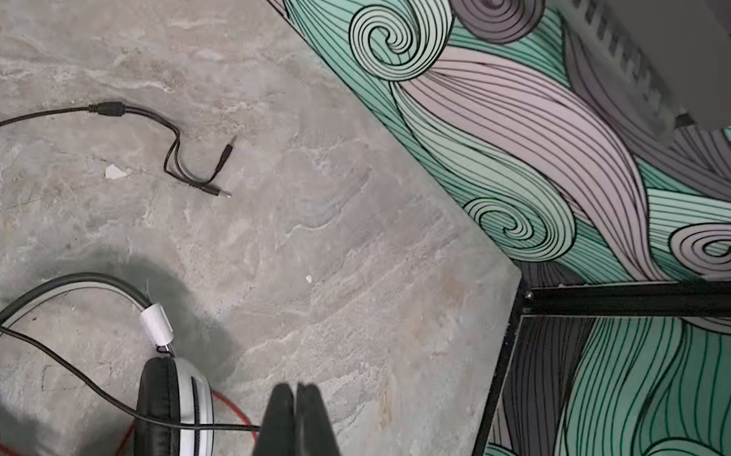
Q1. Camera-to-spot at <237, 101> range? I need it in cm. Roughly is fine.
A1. 50 centimeters.

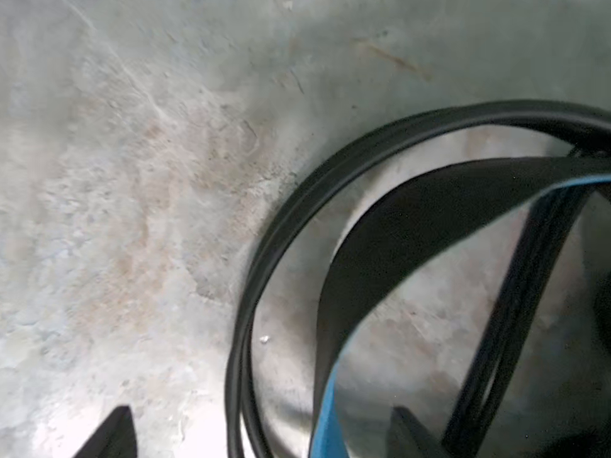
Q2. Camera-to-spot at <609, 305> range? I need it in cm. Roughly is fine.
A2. 19 centimeters.

